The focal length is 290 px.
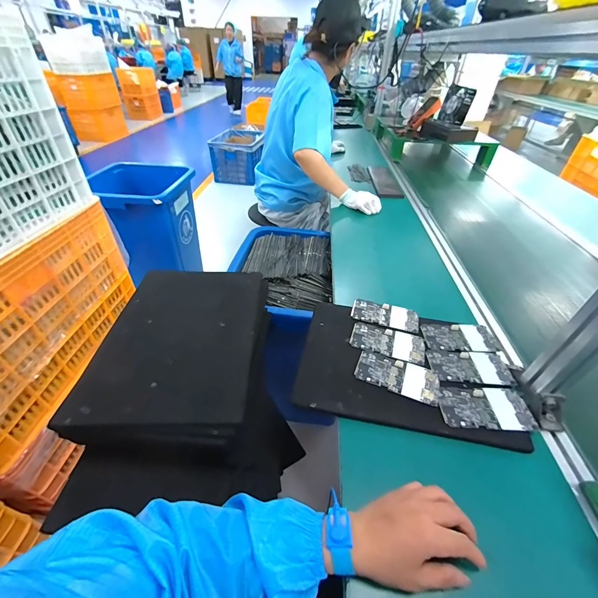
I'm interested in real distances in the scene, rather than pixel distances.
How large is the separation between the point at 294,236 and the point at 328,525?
0.840m

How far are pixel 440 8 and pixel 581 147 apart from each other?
1.308 metres

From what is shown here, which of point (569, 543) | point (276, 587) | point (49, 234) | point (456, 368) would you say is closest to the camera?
point (276, 587)

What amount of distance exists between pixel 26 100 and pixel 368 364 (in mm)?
946

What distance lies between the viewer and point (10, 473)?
2.289ft

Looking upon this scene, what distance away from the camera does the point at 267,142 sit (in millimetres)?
1285

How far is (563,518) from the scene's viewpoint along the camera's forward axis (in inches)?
13.71

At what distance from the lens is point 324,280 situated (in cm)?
89.5

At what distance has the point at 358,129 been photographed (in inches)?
85.24

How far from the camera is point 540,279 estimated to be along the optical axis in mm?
1350

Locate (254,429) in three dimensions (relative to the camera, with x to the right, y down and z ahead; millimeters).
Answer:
(-85, 247, 553)

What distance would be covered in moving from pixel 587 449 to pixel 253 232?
1.200 meters

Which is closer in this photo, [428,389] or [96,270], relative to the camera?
[428,389]

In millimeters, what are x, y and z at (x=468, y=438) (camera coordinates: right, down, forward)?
(236, 195, 407)

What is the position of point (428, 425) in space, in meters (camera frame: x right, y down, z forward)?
(0.188, 0.184, 0.424)

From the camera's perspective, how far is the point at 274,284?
2.842ft

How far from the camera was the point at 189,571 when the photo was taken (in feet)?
0.952

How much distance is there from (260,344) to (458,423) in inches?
14.83

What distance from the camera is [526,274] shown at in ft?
4.528

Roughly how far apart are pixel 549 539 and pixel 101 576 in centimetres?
45.4

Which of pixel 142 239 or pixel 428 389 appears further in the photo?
pixel 142 239

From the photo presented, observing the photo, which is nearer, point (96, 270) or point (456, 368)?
point (456, 368)

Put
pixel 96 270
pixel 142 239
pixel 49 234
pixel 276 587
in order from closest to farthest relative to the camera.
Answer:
pixel 276 587 < pixel 49 234 < pixel 96 270 < pixel 142 239
